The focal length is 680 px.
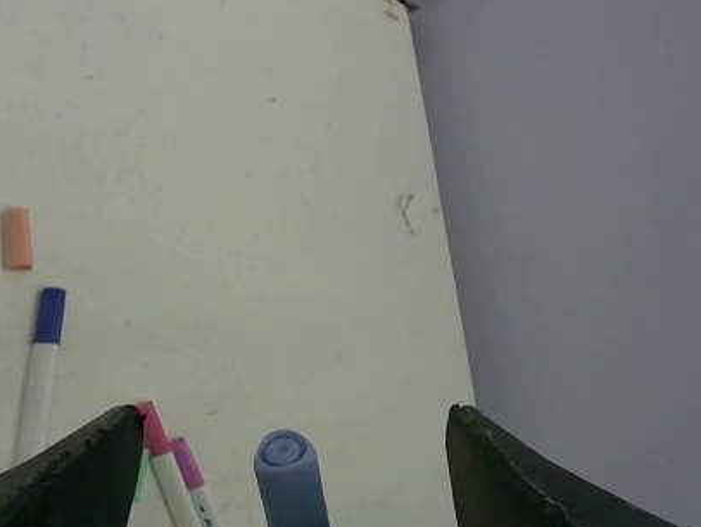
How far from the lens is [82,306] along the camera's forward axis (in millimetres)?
364

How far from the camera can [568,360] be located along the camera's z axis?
746 mm

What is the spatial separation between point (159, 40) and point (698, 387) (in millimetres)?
595

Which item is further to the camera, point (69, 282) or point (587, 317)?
point (587, 317)

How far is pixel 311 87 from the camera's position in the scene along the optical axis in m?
0.61

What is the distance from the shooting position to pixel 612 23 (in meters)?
0.75

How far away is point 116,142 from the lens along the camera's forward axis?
411mm

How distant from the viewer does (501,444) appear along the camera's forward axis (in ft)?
0.38

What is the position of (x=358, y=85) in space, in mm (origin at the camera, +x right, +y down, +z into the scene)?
(7, -176, 681)

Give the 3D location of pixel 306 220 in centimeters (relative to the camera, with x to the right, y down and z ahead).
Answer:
(-3.7, -3.5, 55.8)

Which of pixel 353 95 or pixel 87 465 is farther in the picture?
pixel 353 95

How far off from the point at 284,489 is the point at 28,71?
32.7 cm

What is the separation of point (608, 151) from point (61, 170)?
57.8 cm

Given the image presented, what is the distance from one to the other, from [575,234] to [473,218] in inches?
4.83

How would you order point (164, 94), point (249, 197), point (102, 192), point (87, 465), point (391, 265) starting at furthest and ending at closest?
1. point (391, 265)
2. point (249, 197)
3. point (164, 94)
4. point (102, 192)
5. point (87, 465)

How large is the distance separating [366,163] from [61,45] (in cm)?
32.6

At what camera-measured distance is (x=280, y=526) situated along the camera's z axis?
13.6cm

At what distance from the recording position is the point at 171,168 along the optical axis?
444mm

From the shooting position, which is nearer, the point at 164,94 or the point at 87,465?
the point at 87,465

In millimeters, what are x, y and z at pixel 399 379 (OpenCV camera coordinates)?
(46, 108, 624)

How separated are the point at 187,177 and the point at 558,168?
1.536 feet

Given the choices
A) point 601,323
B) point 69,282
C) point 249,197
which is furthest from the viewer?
point 601,323

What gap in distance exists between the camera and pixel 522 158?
31.19 inches
